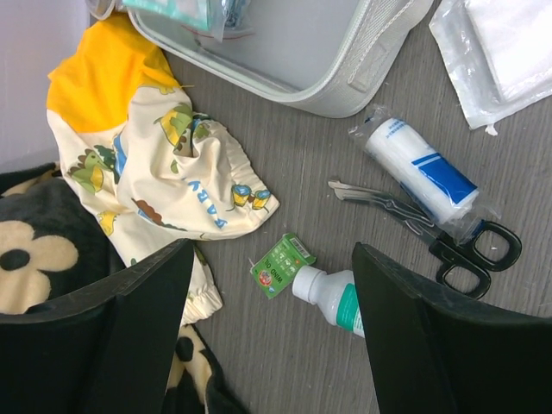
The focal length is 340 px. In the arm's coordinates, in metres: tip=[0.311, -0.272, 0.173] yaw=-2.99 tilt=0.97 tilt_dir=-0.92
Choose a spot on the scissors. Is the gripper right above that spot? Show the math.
Scissors: at (464, 256)
Where the gripper would land: (379, 218)
Error right in the image: about 0.062 m
Error up in the image: about -0.023 m
Image right, in the arm's axes = (cos(yaw), sin(yaw)) = (cos(-2.99), sin(-2.99)) = (-0.989, -0.151)
Image up, in the arm's axes = (-sin(yaw), cos(yaw)) = (0.151, -0.989)
Move = error right * image right + error up * image up = 0.062 * (-0.989, -0.151) + (-0.023) * (0.151, -0.989) = (-0.065, 0.013) m
New position = tip + move = (0.311, -0.272) + (-0.065, 0.013) = (0.246, -0.259) m
Length of the move = sqrt((-0.065)^2 + 0.013^2) = 0.066 m
Lined up (within 0.02 m)? 0.066 >= 0.02, so no
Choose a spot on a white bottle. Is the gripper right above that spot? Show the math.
White bottle: at (332, 292)
Where the gripper would land: (379, 218)
Error right in the image: about -0.023 m
Error up in the image: about -0.055 m
Image right, in the arm's axes = (cos(yaw), sin(yaw)) = (cos(-2.99), sin(-2.99)) = (-0.989, -0.151)
Image up, in the arm's axes = (-sin(yaw), cos(yaw)) = (0.151, -0.989)
Move = error right * image right + error up * image up = -0.023 * (-0.989, -0.151) + (-0.055) * (0.151, -0.989) = (0.014, 0.058) m
New position = tip + move = (0.311, -0.272) + (0.014, 0.058) = (0.325, -0.214) m
Length of the move = sqrt(0.014^2 + 0.058^2) = 0.060 m
Lined up (within 0.02 m)? 0.060 >= 0.02, so no
